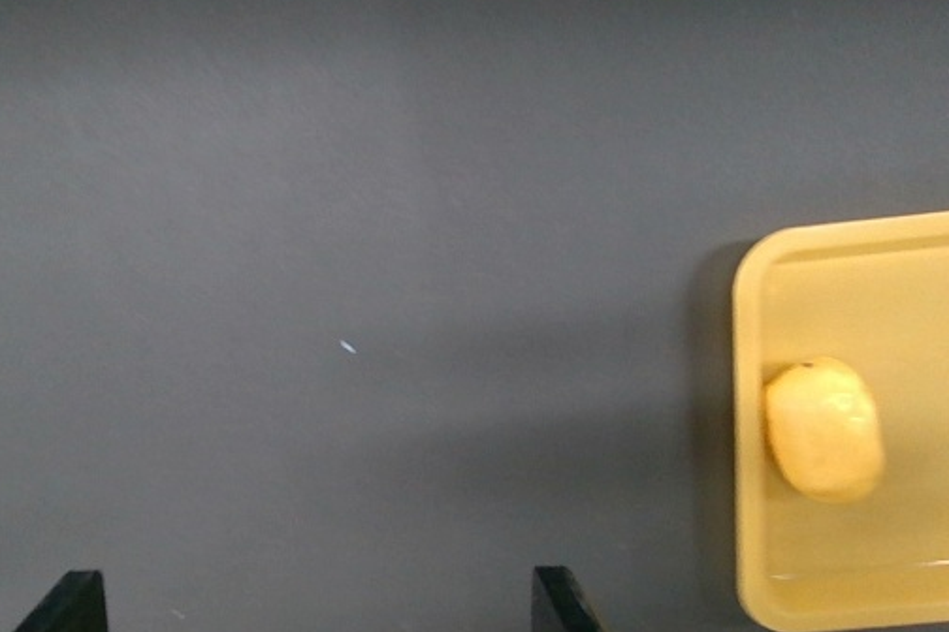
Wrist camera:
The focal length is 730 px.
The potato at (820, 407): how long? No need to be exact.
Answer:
9 cm.
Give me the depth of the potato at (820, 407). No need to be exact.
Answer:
43 cm.
